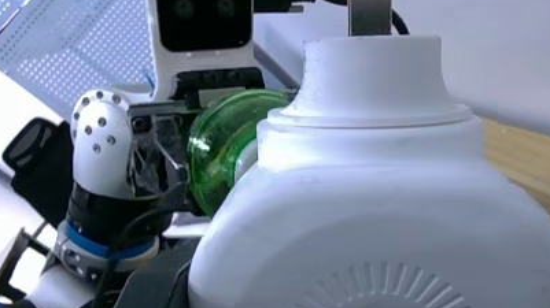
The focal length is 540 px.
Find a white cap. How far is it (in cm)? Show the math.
Pixel: (369, 80)
Edge pixels: (370, 36), (370, 126)
Size in the image = 126 − 36 = 90 px
Physical size ≈ 1.3 cm
Depth = focal length × physical size ÷ size in the image = 540 × 1.3 ÷ 90 = 7.8 cm
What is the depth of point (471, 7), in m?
0.45
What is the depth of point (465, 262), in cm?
7.5
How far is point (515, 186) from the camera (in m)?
0.08
